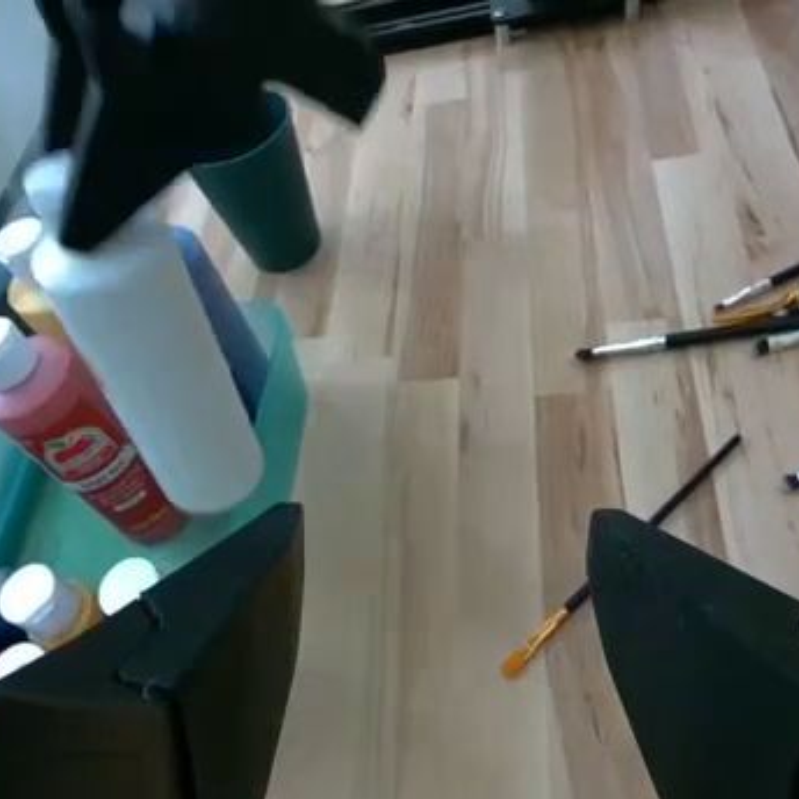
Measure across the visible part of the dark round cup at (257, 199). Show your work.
Physical size ≈ 6.4 cm
Edge pixels: (226, 223), (303, 167)
Apparent size = sqrt((303 - 226)^2 + (223 - 167)^2) = 95 px
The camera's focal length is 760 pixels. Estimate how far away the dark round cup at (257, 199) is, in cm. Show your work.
Distance = focal length * physical size / apparent size = 760 * 6.4 / 95 = 51.2 cm
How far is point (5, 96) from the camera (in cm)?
276.9
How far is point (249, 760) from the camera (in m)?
0.08
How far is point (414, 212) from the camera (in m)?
0.55
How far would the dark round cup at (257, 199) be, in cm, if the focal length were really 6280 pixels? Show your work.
Distance = focal length * physical size / apparent size = 6280 * 6.4 / 95 = 423.1 cm
